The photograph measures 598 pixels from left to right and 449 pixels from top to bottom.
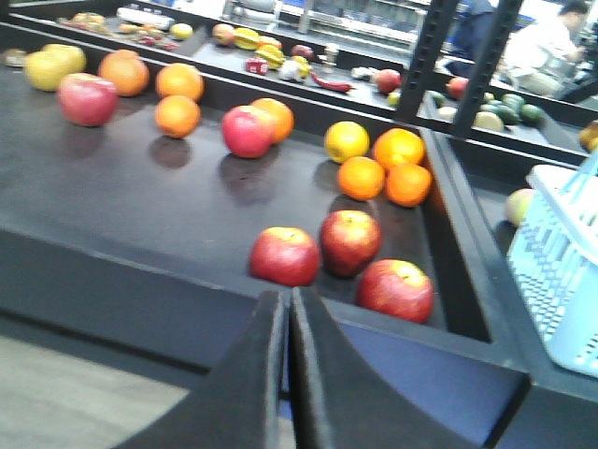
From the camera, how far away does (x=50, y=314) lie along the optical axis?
18.25 inches

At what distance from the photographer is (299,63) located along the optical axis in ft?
4.814

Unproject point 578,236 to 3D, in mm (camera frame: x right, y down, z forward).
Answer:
(296, 32, 476)

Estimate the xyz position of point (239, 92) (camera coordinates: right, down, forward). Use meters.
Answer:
(-0.111, -0.256, 1.053)

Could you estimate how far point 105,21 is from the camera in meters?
1.638

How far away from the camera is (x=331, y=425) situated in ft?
0.265

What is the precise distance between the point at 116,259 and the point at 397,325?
259 mm

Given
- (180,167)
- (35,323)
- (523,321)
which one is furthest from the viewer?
(180,167)

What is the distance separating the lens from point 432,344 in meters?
0.399

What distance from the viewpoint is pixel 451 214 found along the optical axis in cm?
65.6

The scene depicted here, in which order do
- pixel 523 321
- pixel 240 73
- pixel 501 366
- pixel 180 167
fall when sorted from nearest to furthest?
1. pixel 501 366
2. pixel 523 321
3. pixel 180 167
4. pixel 240 73

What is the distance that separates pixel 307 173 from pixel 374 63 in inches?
41.22

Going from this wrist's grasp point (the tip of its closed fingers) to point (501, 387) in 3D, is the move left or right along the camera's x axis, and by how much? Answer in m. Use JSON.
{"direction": "right", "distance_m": 0.184}

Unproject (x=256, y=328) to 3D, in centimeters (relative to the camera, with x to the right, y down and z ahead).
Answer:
(-0.7, 2.7, 10.1)

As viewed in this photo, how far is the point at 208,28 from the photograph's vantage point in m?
1.784

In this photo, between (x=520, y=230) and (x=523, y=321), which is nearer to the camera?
(x=523, y=321)

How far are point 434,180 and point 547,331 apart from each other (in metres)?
0.324

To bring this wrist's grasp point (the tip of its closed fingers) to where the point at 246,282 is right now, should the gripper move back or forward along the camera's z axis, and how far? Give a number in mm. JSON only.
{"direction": "forward", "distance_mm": 303}

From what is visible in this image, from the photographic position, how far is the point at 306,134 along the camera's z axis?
1.061m

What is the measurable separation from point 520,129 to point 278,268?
4.318ft

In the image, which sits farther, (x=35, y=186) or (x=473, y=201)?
(x=473, y=201)

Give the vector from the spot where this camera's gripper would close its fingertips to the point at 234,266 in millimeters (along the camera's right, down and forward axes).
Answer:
(-64, 44, 434)

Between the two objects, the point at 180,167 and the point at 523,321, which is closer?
the point at 523,321

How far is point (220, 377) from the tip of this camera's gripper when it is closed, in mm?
41

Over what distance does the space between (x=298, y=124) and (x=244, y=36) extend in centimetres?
81.1

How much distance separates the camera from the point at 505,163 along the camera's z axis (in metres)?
1.017

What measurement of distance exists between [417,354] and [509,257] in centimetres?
35.2
